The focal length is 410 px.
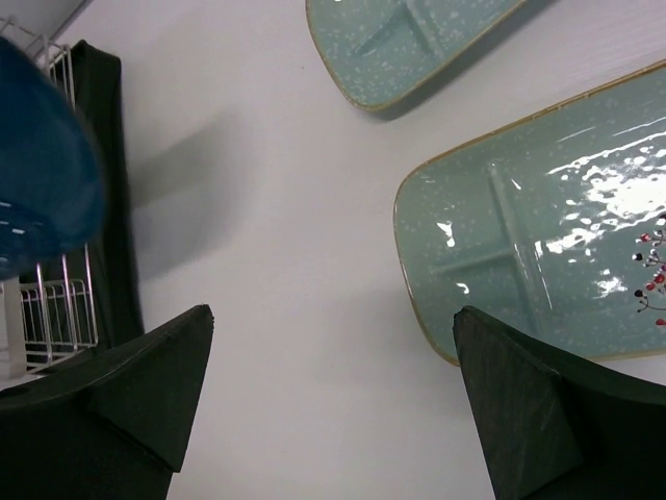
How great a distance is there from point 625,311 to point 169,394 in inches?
8.76

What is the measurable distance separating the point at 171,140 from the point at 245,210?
149mm

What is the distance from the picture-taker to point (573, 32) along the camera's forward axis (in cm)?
23.2

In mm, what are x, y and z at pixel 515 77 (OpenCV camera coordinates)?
(108, -110, 251)

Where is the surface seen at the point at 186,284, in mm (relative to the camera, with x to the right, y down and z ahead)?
(-172, 33, 456)

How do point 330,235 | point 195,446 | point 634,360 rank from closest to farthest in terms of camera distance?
point 634,360, point 330,235, point 195,446

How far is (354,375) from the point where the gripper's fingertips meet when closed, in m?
0.195

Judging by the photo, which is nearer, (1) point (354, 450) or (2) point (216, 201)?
(1) point (354, 450)

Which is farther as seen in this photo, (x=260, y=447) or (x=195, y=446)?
(x=195, y=446)

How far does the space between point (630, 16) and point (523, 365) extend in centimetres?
22.7

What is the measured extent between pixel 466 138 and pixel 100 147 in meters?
0.439

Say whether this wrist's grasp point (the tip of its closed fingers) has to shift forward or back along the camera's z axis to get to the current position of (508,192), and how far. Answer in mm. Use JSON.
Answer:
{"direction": "forward", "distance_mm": 96}

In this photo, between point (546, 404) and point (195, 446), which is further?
point (195, 446)

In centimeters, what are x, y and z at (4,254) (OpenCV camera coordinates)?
(-21.5, 0.0, 25.9)

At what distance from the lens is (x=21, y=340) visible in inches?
16.22

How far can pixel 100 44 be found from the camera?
1.811ft

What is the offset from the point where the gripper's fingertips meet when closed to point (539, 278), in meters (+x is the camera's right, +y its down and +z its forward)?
(0.119, -0.008, 0.090)

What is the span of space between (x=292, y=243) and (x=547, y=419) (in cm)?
29.3

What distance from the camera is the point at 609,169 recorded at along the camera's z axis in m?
0.217

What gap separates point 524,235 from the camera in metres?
0.242

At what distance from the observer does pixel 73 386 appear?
0.254 feet

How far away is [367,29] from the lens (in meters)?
0.297

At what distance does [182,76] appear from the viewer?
1.466 feet

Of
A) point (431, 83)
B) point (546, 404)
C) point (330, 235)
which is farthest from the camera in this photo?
point (330, 235)

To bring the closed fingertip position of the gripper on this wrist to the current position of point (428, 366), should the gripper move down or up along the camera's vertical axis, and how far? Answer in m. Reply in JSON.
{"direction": "down", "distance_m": 0.057}

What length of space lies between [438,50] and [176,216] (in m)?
0.331

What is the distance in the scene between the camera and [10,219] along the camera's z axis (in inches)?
9.73
